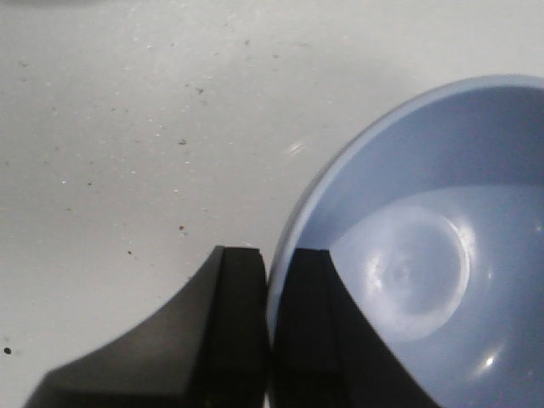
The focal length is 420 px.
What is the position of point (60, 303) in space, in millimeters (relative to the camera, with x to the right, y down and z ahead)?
(-91, 51, 180)

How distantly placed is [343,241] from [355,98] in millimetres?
68

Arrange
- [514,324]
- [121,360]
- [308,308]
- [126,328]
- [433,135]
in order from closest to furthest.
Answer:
[121,360], [308,308], [433,135], [514,324], [126,328]

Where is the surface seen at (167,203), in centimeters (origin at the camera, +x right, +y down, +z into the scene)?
(-4.6, 0.8, 18.2)

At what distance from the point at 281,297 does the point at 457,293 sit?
4.03 inches

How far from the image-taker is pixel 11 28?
172mm

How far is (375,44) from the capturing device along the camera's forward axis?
7.35 inches

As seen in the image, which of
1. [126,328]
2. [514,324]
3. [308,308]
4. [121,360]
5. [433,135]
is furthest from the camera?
[126,328]

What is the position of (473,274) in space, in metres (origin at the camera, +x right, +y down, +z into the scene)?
(0.079, 0.035, 0.165)

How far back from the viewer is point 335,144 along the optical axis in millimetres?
187

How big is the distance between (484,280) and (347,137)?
0.08m

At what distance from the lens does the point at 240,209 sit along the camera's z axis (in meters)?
0.18

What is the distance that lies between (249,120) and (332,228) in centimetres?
6.4

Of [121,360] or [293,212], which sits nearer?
[121,360]

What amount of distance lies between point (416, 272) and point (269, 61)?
0.11 m

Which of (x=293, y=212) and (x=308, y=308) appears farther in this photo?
(x=293, y=212)

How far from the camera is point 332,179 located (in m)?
0.13

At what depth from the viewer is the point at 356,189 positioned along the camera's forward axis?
144 millimetres

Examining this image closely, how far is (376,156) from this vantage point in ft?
0.45

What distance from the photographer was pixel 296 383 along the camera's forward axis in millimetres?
71

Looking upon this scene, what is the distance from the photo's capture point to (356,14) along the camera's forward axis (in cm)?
18.5

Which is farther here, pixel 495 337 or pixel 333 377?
pixel 495 337

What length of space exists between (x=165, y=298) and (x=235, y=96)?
0.309 feet
